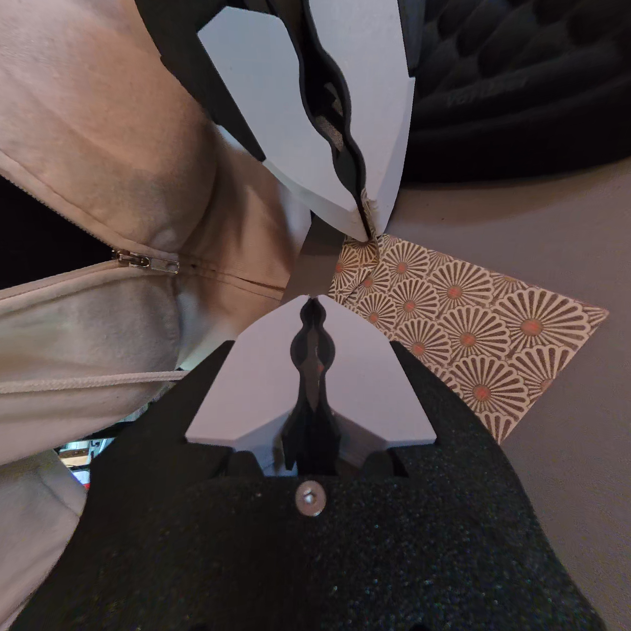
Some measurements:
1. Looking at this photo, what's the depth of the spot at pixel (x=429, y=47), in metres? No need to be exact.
0.10 metres
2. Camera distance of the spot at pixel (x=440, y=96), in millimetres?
97 millimetres
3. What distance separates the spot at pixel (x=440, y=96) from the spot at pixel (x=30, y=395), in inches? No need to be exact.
10 inches
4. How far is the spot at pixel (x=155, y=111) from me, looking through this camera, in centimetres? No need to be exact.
14 centimetres
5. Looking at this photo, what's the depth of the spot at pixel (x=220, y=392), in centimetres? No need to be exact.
8 centimetres
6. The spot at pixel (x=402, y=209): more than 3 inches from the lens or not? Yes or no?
yes
